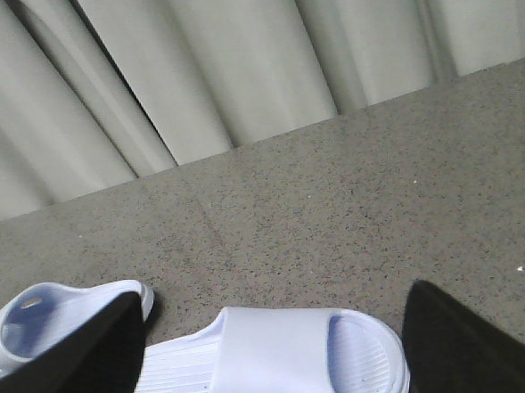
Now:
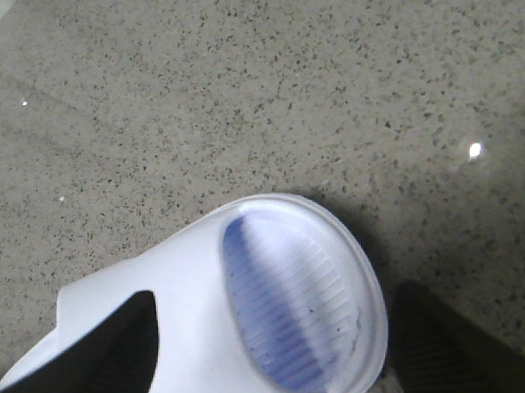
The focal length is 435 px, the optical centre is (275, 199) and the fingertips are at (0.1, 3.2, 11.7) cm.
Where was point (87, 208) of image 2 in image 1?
[229, 281]
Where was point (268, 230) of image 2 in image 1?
[353, 330]
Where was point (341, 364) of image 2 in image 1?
out of view
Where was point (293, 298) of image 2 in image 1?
[354, 370]
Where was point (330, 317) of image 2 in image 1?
[374, 385]
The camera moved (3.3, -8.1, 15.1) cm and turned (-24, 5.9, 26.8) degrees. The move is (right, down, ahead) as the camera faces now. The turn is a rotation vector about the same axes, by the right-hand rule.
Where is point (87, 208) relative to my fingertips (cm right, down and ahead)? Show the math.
Match in image 1: (229, 281)
Lens distortion: small
With the camera's turn undone = (229, 281) rotated by (24, -5.9, -26.8) degrees = (184, 126)
Disparity in x = 184 - 87 = 97 px
Pixels from centre = 184 - 275 = -91 px
Depth = (focal length * move right - pixels from centre * move ahead) / disparity = (435 * 3.3 - (-91) * 15.1) / 97 = (1435.5 - (-1374.1)) / 97 = 2809.6 / 97 = 29.0 cm
Right of the camera = (x - centre x) * depth / focal length = (87 - 275) * 29.0 / 435 = -12.5 cm
Down from the camera = (y - centre y) * depth / focal length = (208 - 199) * 29.0 / 435 = 0.6 cm
From the fingertips = (right, down, depth) - fingertips = (-12.5, 0.6, 29.0) - (0.1, 3.2, 11.7) = (-12.6, -2.6, 17.3) cm
Between the fingers? no
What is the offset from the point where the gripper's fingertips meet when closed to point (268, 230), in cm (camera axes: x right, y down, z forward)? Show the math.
Match in image 1: (353, 330)
Lens distortion: small
With the camera's turn undone = (353, 330) rotated by (24, -5.9, -26.8) degrees = (314, 112)
Disparity in y = 112 - 230 = -118 px
Pixels from centre = 112 - 199 = -87 px
Depth = (focal length * move down - pixels from centre * move ahead) / disparity = (435 * (-8.1) - (-87) * 15.1) / (-118) = (-3523.5 - (-1313.7)) / (-118) = -2209.8 / (-118) = 18.7 cm
Right of the camera = (x - centre x) * depth / focal length = (268 - 275) * 18.7 / 435 = -0.3 cm
Down from the camera = (y - centre y) * depth / focal length = (230 - 199) * 18.7 / 435 = 1.3 cm
From the fingertips = (right, down, depth) - fingertips = (-0.3, 1.3, 18.7) - (0.1, 3.2, 11.7) = (-0.4, -1.9, 7.0) cm
Between the fingers? no
